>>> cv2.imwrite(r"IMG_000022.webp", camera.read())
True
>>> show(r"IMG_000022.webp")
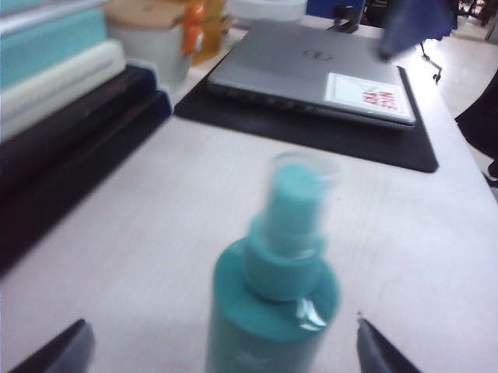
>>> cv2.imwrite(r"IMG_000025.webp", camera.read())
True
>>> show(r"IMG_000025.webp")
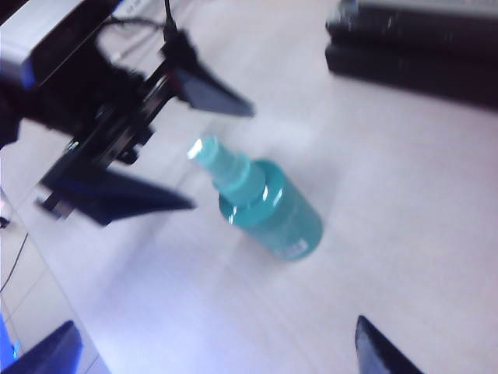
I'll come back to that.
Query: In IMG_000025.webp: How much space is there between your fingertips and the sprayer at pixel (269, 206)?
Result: 115 millimetres
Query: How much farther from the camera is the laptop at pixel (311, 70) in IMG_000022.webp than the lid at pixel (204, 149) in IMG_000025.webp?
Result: 262 millimetres
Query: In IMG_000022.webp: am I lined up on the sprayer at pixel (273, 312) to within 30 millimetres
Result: Yes
